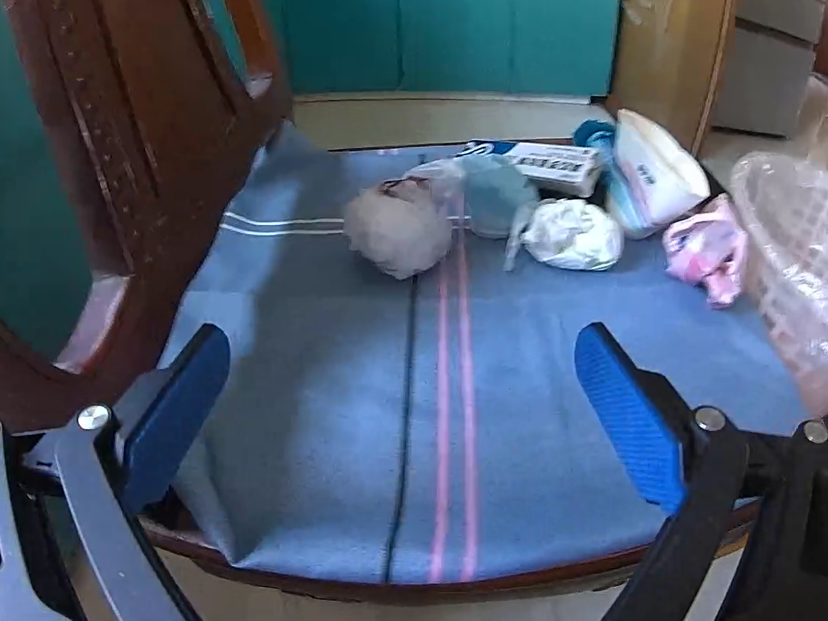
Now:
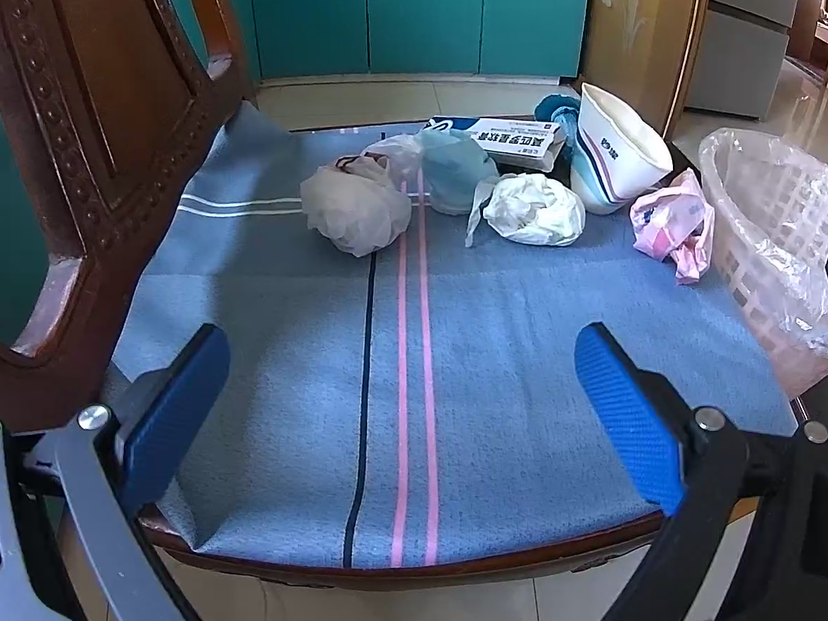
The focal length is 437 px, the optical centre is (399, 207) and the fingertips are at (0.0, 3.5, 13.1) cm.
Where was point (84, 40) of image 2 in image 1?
[129, 55]
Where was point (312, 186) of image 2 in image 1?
[356, 209]
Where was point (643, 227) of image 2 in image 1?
[677, 252]
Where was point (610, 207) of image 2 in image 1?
[645, 231]
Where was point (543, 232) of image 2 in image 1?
[580, 257]
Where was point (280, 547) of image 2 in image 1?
[319, 563]
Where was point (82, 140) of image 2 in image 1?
[129, 158]
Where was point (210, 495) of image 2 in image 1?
[250, 510]
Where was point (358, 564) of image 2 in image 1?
[395, 580]
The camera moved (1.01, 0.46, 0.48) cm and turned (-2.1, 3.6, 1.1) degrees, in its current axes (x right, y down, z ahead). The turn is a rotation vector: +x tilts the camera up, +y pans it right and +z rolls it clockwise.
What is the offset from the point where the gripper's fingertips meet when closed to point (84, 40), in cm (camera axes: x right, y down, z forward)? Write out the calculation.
Match in image 1: (129, 55)
Lens distortion: too large to triangulate
Depth by eye ≈ 18.0 cm
Right of the camera ≈ -17.3 cm
Down from the camera ≈ -9.2 cm
From the fingertips = (right, down, depth) - fingertips = (-17.3, -9.2, 18.0) - (0.0, 3.5, 13.1) = (-17.3, -12.7, 4.9) cm
Between the fingers? no
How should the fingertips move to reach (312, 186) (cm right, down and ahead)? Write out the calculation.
Match in image 1: (356, 209)
Lens distortion: too large to triangulate
Depth by eye ≈ 28.6 cm
Right of the camera = (x - centre x) · depth / focal length = (312 - 399) · 28.6 / 437 = -5.7 cm
Down from the camera = (y - centre y) · depth / focal length = (186 - 207) · 28.6 / 437 = -1.4 cm
From the fingertips = (right, down, depth) - fingertips = (-5.7, -1.4, 28.6) - (0.0, 3.5, 13.1) = (-5.7, -4.9, 15.5) cm
Between the fingers? no
